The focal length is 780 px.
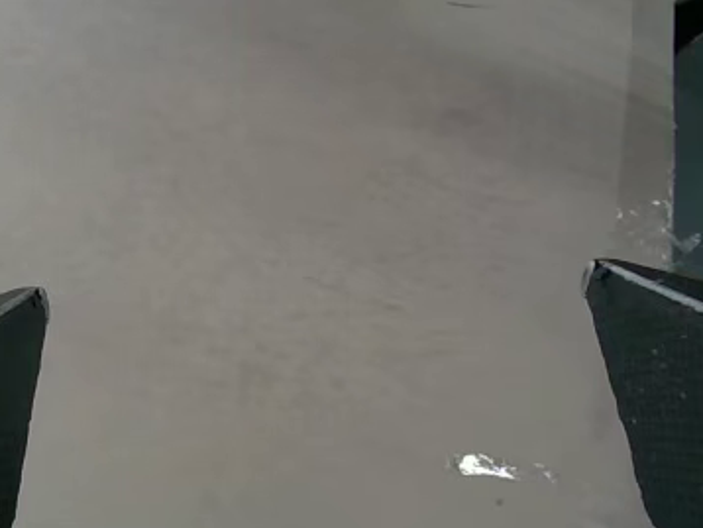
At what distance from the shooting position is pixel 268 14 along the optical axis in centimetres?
33.0

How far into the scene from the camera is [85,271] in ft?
0.67

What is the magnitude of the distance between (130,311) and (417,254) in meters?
0.09

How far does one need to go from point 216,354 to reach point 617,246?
152mm

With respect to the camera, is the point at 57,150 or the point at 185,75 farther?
the point at 185,75

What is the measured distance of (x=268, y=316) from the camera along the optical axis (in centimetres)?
21.1

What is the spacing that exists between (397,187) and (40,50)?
14.0cm

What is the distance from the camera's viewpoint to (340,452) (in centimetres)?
18.2

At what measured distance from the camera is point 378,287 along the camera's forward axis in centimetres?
23.0

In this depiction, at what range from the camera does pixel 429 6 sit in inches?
14.76

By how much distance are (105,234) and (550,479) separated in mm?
134

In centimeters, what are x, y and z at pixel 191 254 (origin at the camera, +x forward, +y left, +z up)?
(22.0, 4.6, 0.3)

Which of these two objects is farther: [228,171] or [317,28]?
[317,28]

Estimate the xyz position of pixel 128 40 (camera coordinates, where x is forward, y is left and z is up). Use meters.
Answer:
(0.292, 0.086, 0.087)

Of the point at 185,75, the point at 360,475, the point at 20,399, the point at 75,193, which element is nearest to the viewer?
the point at 20,399

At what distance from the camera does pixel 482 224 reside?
26.4 cm

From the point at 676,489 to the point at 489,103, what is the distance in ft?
0.84

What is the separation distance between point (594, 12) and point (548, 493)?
0.31 m

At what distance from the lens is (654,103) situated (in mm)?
365

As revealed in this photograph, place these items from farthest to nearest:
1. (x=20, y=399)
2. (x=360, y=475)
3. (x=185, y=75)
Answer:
(x=185, y=75) > (x=360, y=475) > (x=20, y=399)

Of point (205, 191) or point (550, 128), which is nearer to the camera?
point (205, 191)

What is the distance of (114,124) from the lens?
9.94 inches

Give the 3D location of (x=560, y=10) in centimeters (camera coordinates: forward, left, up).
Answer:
(41.5, -10.6, 13.1)
